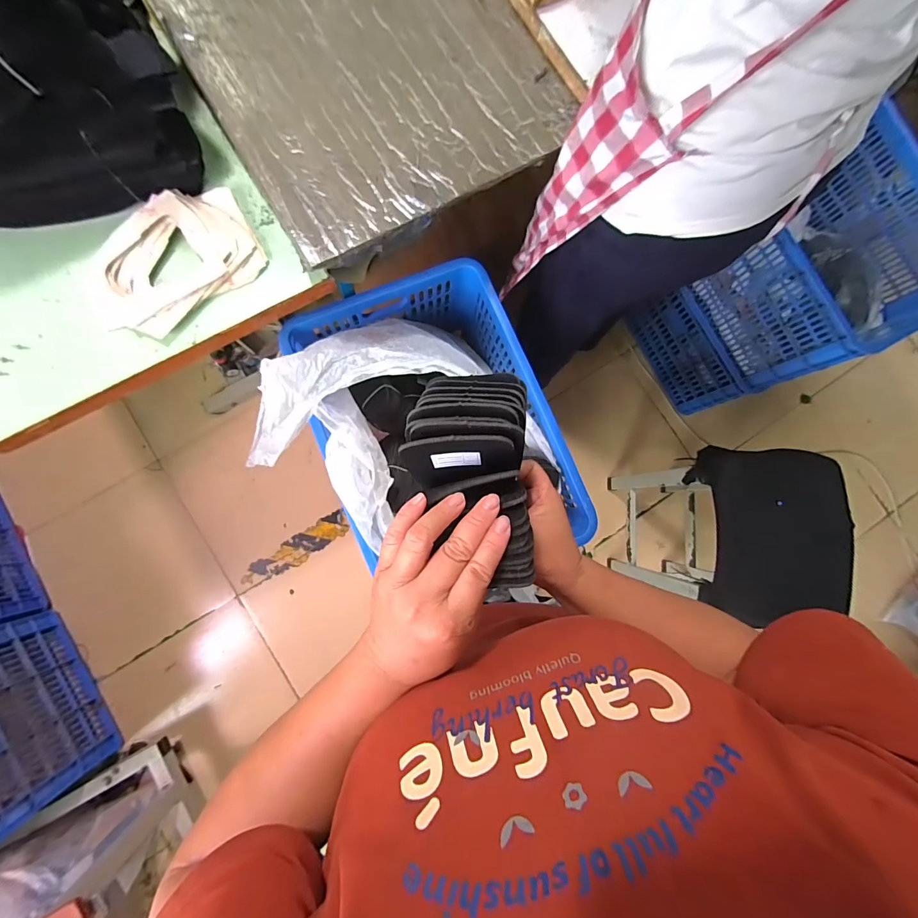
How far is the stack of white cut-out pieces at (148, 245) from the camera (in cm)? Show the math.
Opposite edges: (97, 307), (242, 213)
True size ≈ 24.6 cm
Size in the image = √((242 − 97)² + (307 − 213)²) = 173 px
Focal length ≈ 390 px
Depth = focal length × true size / size in the image = 390 × 24.6 / 173 = 55.5 cm
